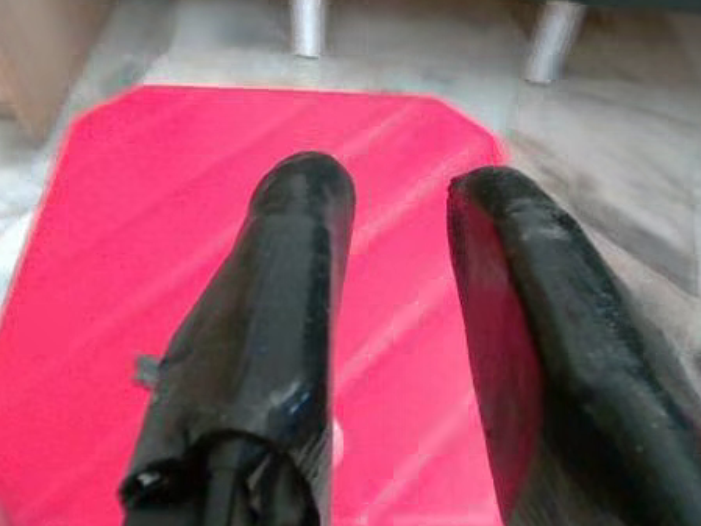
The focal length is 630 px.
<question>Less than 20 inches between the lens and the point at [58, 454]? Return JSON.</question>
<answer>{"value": true}</answer>
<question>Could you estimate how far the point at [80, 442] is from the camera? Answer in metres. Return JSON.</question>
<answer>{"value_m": 0.258}</answer>
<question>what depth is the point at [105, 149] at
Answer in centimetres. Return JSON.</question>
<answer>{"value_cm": 35.0}</answer>
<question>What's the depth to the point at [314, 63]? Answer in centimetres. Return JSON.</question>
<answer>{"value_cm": 106.3}</answer>
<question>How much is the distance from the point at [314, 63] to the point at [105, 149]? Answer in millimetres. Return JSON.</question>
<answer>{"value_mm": 771}</answer>
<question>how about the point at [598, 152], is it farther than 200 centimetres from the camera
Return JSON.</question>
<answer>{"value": false}</answer>
